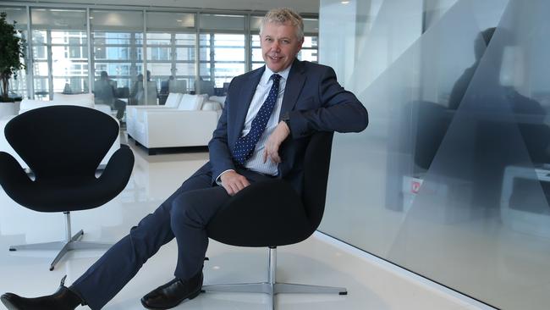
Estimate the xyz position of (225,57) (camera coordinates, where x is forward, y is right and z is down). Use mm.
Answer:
(12555, -1304, -2574)

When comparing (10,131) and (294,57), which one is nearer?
(294,57)

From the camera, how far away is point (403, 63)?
275 cm

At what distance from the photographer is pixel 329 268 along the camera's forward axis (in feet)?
9.04

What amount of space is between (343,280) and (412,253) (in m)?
0.45

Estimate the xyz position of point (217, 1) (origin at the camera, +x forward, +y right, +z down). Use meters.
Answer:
(10.78, -1.31, -3.47)

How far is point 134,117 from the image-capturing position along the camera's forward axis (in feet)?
27.5

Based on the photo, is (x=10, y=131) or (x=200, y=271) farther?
(x=10, y=131)

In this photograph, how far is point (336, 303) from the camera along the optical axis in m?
2.28

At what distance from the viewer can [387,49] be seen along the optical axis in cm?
285

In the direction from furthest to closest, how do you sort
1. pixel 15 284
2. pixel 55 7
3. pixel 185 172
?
pixel 55 7, pixel 185 172, pixel 15 284

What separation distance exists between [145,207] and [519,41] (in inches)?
122

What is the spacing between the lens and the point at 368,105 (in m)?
3.04

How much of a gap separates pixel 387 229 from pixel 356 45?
3.95ft

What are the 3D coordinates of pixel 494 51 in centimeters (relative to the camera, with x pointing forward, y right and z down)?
(218, 100, -47)

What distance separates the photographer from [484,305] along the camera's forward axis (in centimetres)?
228

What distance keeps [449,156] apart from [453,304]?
730 millimetres

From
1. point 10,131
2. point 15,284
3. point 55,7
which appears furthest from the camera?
point 55,7

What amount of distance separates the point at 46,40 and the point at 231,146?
417 inches

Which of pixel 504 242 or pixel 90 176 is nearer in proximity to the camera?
pixel 504 242

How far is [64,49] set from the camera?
11.3 m

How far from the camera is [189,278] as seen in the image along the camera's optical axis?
214cm

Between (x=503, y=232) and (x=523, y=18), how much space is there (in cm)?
96
